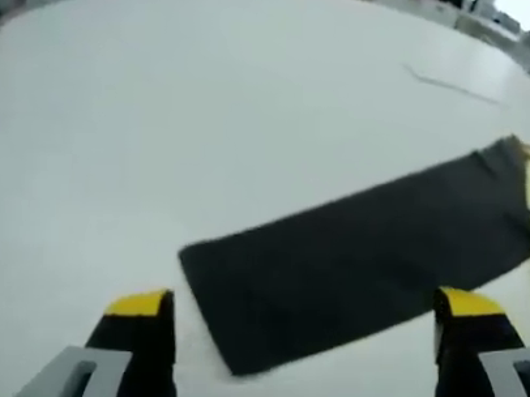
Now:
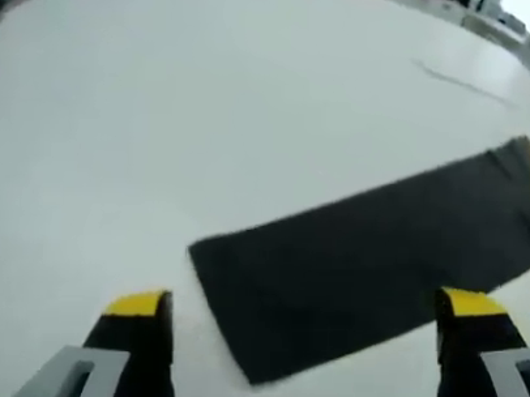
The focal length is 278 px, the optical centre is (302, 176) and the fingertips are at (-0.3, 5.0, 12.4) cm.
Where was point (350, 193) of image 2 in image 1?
[336, 197]
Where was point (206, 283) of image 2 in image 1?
[195, 287]
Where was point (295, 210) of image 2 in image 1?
[281, 215]
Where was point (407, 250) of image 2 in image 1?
[393, 250]
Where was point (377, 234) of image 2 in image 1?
[363, 235]
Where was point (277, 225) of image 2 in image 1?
[265, 229]
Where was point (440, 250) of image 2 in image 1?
[424, 250]
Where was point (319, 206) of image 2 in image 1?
[306, 210]
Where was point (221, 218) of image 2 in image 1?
[209, 225]
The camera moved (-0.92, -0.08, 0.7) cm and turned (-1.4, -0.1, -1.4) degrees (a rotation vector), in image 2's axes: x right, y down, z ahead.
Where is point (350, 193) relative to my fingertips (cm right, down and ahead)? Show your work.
Same point in image 1: (336, 197)
Lens distortion: small
Without the rotation = (336, 197) rotated by (1.4, 0.1, 1.4) degrees = (336, 191)
Disparity in x = 336 - 350 = -14 px
Pixels from centre = 336 - 302 = 34 px
Depth = (focal length * move right - pixels from centre * move ahead) / disparity = (278 * (-0.92) - 34 * 0.7) / (-14) = (-255.76 - 23.8) / (-14) = -279.56 / (-14) = 20.0 cm
Right of the camera = (x - centre x) * depth / focal length = (350 - 302) * 20.0 / 278 = 3.5 cm
Down from the camera = (y - centre y) * depth / focal length = (193 - 176) * 20.0 / 278 = 1.2 cm
Offset = (right, down, depth) - fingertips = (3.5, 1.2, 20.0) - (-0.3, 5.0, 12.4) = (3.8, -3.8, 7.6) cm
Would closing now pinch that exact spot? no
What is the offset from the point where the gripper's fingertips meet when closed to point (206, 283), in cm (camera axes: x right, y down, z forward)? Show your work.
Same point in image 1: (195, 287)
Lens distortion: too large to triangulate
Estimated depth ≈ 13.6 cm
Right of the camera ≈ -5.2 cm
Down from the camera ≈ 5.8 cm
Offset = (right, down, depth) - fingertips = (-5.2, 5.8, 13.6) - (-0.3, 5.0, 12.4) = (-4.9, 0.8, 1.2) cm
Would closing now pinch that exact spot? maybe
